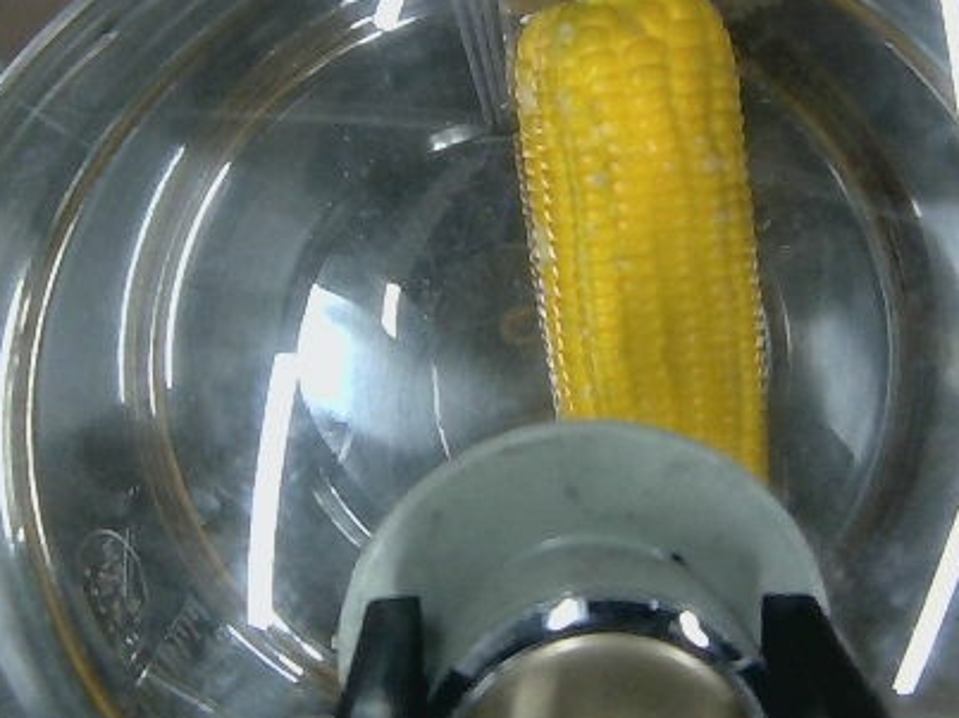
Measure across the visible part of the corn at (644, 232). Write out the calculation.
True size ≈ 5.0 cm
Edges: (530, 246), (752, 219)
Size in pixels = √((752 - 530)² + (246 - 219)²) = 224 px
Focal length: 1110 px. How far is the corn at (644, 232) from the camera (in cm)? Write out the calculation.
Depth = focal length · true size / size in pixels = 1110 · 5.0 / 224 = 24.8 cm
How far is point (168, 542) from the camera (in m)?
0.249
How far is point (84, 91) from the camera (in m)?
0.189
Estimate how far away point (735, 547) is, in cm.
14.8
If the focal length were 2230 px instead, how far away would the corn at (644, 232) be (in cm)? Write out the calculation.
Depth = focal length · true size / size in pixels = 2230 · 5.0 / 224 = 49.8 cm
